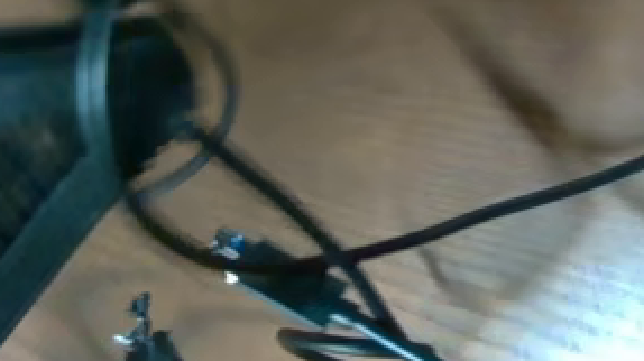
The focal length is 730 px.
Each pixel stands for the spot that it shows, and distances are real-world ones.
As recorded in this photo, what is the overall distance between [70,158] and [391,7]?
18.6cm

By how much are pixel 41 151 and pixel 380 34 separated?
0.615ft

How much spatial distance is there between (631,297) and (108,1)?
7.47 inches

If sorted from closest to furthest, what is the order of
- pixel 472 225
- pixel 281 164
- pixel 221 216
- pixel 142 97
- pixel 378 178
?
pixel 142 97 < pixel 472 225 < pixel 378 178 < pixel 281 164 < pixel 221 216

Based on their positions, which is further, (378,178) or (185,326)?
(185,326)

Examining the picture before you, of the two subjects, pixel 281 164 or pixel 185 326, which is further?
pixel 185 326

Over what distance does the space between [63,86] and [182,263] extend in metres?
0.263

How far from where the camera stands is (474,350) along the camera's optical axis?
27.6 cm

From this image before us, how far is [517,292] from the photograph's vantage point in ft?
0.861

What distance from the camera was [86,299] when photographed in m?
0.433

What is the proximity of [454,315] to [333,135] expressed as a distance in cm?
9.0

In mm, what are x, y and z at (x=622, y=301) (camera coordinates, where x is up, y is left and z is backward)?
(-41, -102, -238)

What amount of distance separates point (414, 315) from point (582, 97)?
0.110m

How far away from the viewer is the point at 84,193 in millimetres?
131

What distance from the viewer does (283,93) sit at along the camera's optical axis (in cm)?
32.8

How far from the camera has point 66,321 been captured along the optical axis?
1.466 feet

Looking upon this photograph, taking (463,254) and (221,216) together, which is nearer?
(463,254)

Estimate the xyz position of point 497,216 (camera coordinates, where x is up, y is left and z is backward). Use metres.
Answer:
(-0.013, -0.065, -0.265)

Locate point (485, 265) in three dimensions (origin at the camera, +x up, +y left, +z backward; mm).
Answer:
(-32, -62, -270)

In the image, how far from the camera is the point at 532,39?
0.251 meters

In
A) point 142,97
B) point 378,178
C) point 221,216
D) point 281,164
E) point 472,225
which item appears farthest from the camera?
point 221,216

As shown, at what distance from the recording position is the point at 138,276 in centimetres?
40.2

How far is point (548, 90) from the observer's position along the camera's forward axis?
248mm
